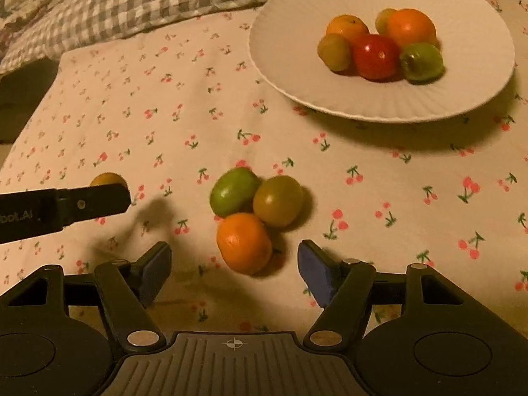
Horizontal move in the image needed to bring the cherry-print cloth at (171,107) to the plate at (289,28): right.
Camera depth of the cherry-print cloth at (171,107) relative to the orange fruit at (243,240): farther.
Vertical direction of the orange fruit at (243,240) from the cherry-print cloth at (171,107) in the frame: down
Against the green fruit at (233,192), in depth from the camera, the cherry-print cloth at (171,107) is farther.
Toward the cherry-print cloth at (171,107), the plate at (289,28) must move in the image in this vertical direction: down.
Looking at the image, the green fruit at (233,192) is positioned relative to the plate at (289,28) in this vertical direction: down.
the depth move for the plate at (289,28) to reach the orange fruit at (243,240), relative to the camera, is closer
